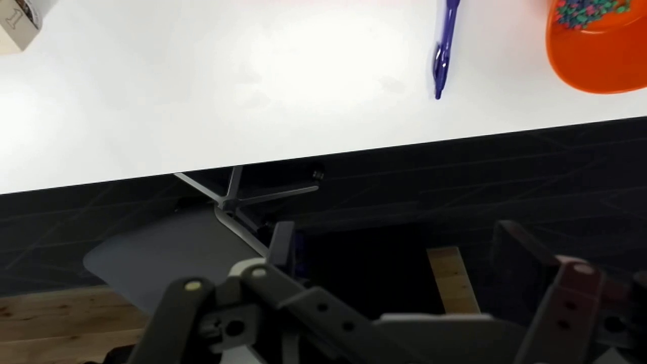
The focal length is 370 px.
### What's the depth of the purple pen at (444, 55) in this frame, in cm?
Approximately 36.6 centimeters.

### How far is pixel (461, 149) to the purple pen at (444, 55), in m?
Approximately 1.171 meters.

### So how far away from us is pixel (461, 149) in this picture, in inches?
Approximately 57.5 inches.

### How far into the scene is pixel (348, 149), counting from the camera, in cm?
Approximately 45.8 centimeters.

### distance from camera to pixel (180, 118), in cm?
Approximately 41.3 centimeters.

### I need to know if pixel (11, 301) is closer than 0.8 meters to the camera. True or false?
False.

